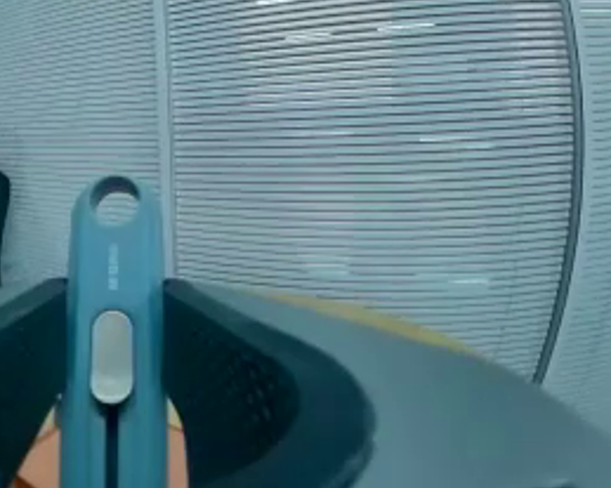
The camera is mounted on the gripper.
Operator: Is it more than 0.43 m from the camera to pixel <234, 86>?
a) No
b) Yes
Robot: b
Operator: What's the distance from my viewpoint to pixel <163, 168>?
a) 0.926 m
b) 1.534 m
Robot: a
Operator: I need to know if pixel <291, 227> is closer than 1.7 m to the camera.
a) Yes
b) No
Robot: a
